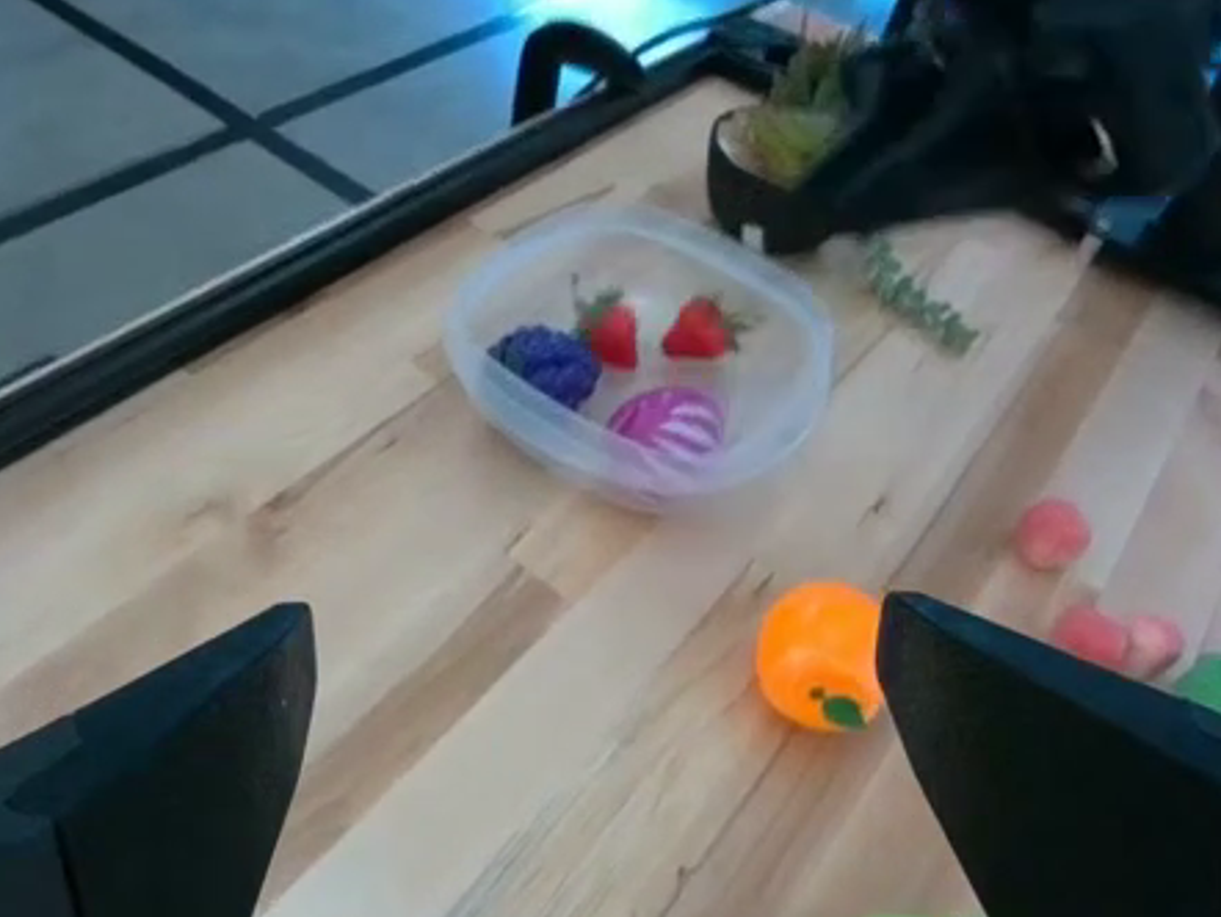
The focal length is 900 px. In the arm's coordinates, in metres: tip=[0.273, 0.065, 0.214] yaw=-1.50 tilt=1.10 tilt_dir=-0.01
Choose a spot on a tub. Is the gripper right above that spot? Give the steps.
Tub: at (639, 363)
Where the gripper would land: below the picture
Gap right in the picture: about 0.089 m
Gap up in the picture: about 0.307 m
Picture right, in the arm's axes = (cos(yaw), sin(yaw)) = (cos(-1.50), sin(-1.50)) = (0.071, -0.997)
Picture up, in the arm's axes = (-sin(yaw), cos(yaw)) = (0.997, 0.071)
Move = gap right * picture right + gap up * picture up = 0.089 * (0.071, -0.997) + 0.307 * (0.997, 0.071) = (0.312, -0.067) m
Target = tip + move = (0.273, 0.065) + (0.312, -0.067) = (0.585, -0.002) m
Distance to move = sqrt(0.312^2 + (-0.067)^2) = 0.319 m
Lined up (within 0.02 m)? 0.319 >= 0.02, so no
